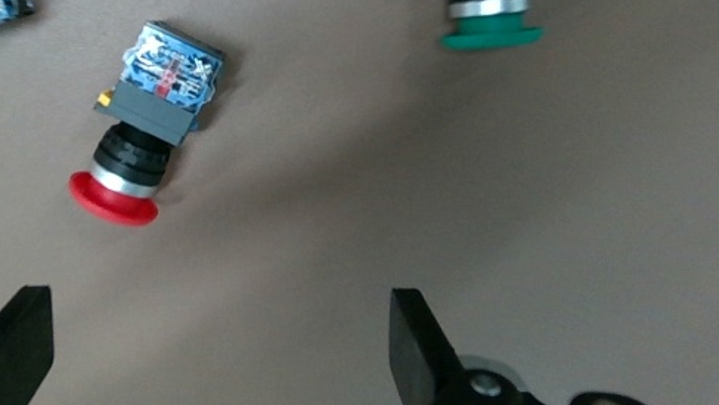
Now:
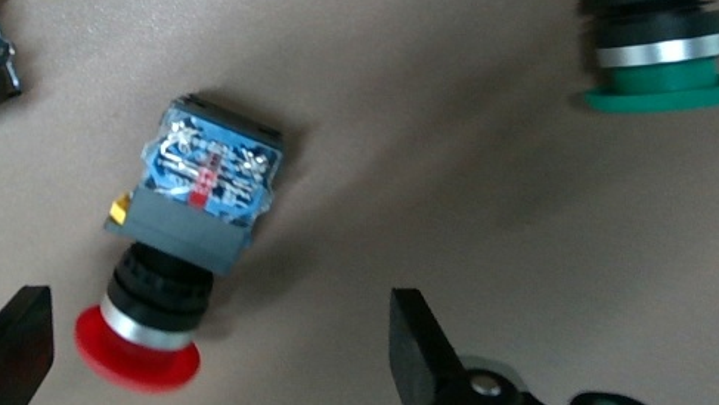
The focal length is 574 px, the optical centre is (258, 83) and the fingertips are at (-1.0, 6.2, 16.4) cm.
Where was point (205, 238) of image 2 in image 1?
[166, 119]
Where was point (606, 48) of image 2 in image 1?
[453, 3]
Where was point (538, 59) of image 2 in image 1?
[413, 10]
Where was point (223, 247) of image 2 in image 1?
[178, 126]
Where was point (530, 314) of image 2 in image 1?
[399, 196]
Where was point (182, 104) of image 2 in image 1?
[154, 24]
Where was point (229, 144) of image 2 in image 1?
[185, 53]
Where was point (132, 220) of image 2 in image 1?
[114, 104]
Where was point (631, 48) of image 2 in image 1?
[466, 4]
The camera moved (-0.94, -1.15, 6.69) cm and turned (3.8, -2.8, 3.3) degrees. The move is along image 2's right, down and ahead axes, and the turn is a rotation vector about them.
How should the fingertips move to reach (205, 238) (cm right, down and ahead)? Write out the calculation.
In image 1: (166, 119)
Lens distortion: small
Corrected for the turn = (166, 119) rotated by (-3.8, 2.8, -3.3) degrees = (197, 162)
Parallax in y = 162 - 238 = -76 px
Pixels from centre = 162 - 83 = 79 px
Depth = (focal length * move down - pixels from centre * move ahead) / parallax = (574 * (-1.15) - 79 * 6.69) / (-76) = (-660.1 - 528.51) / (-76) = -1188.61 / (-76) = 15.6 cm
Right of the camera = (x - centre x) * depth / focal length = (205 - 258) * 15.6 / 574 = -1.4 cm
Down from the camera = (y - centre y) * depth / focal length = (238 - 83) * 15.6 / 574 = 4.2 cm
Offset = (right, down, depth) - fingertips = (-1.4, 4.2, 15.6) - (-1.0, 6.2, 16.4) = (-0.4, -2.0, -0.8) cm
Between the fingers? no
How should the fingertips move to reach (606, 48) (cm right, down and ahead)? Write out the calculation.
In image 1: (453, 3)
Lens distortion: small
Corrected for the turn = (453, 3) rotated by (-3.8, 2.8, -3.3) degrees = (479, 28)
Parallax in x = 479 - 606 = -127 px
Pixels from centre = 479 - 258 = 221 px
Depth = (focal length * move right - pixels from centre * move ahead) / parallax = (574 * (-0.94) - 221 * 6.69) / (-127) = (-539.56 - 1478.49) / (-127) = -2018.05 / (-127) = 15.9 cm
Right of the camera = (x - centre x) * depth / focal length = (606 - 258) * 15.9 / 574 = 9.6 cm
Down from the camera = (y - centre y) * depth / focal length = (48 - 83) * 15.9 / 574 = -1.0 cm
Offset = (right, down, depth) - fingertips = (9.6, -1.0, 15.9) - (-1.0, 6.2, 16.4) = (10.6, -7.2, -0.5) cm
Between the fingers? no
